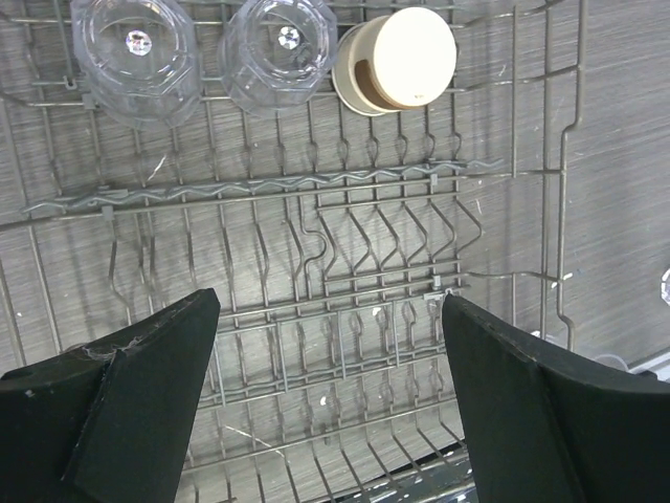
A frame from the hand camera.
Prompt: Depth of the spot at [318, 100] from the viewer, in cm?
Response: 36.4

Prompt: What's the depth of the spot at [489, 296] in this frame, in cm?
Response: 45.3

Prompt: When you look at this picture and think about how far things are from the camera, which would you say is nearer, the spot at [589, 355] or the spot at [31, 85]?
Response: spot at [31, 85]

